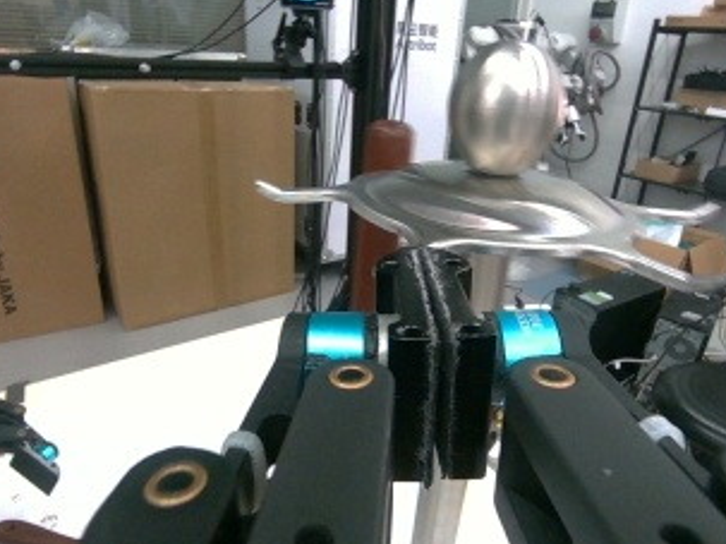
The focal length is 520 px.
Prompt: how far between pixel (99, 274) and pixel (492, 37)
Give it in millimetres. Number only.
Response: 2320

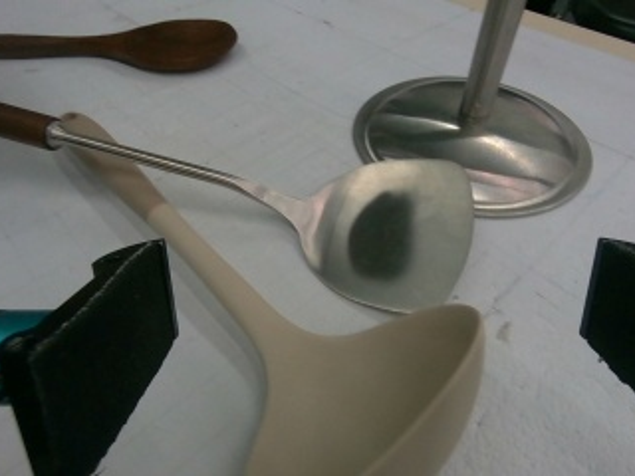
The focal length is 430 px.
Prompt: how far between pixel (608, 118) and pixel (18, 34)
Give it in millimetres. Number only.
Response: 461

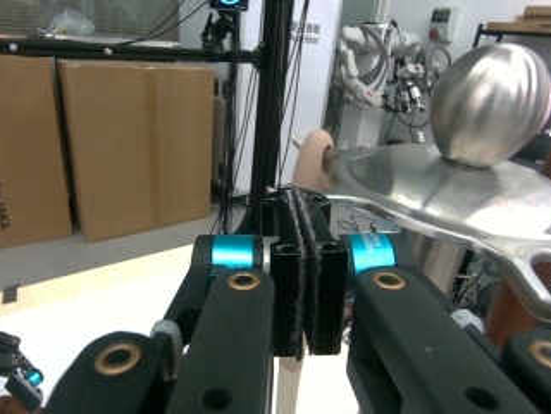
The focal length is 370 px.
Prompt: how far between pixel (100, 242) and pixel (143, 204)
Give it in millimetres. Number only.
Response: 310

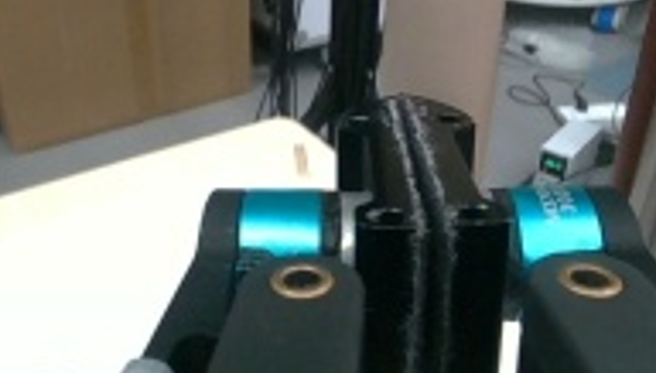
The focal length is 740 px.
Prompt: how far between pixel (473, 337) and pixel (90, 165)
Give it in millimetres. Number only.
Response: 2034

